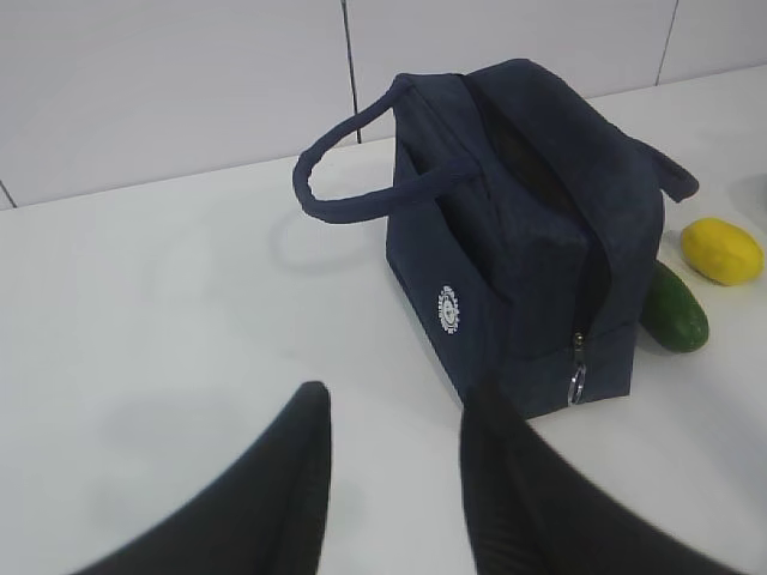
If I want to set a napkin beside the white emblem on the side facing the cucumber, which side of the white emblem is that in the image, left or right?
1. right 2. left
1
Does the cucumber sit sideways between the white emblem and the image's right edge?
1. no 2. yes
2
